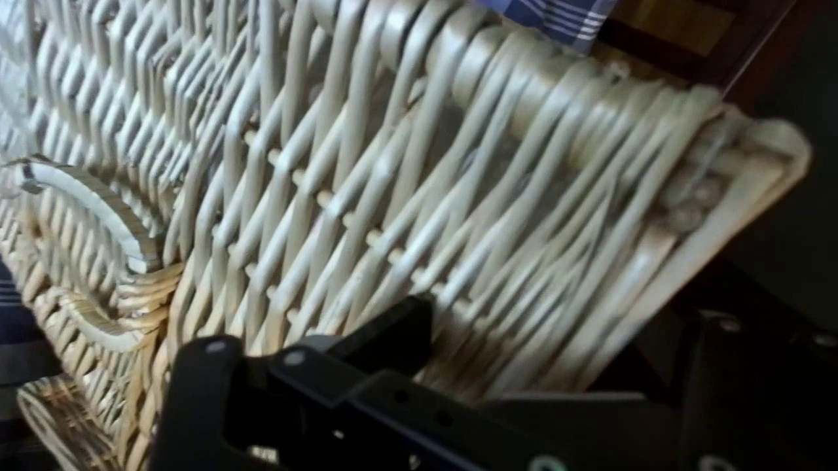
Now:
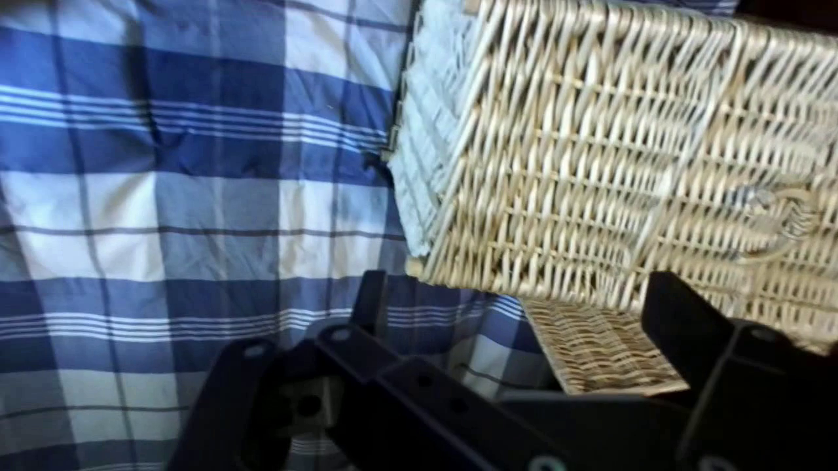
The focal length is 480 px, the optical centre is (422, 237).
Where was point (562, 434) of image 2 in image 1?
on the gripper
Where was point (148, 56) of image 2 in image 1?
out of view
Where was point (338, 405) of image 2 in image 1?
on the gripper
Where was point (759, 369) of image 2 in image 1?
on the gripper
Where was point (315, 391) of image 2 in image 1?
on the gripper
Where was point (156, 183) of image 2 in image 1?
out of view
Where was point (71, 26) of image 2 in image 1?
out of view
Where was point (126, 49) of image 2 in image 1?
out of view
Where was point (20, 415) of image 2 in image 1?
out of view
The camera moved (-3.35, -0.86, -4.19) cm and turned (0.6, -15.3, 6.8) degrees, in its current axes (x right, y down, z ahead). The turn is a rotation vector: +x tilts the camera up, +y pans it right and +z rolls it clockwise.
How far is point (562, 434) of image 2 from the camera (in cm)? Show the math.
In image 1: it moves with the camera, so can't triangulate
Depth by eye ≈ 8.6 cm
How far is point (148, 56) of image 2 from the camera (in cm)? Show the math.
In image 1: out of view, so can't triangulate
Depth by eye ≈ 53.2 cm
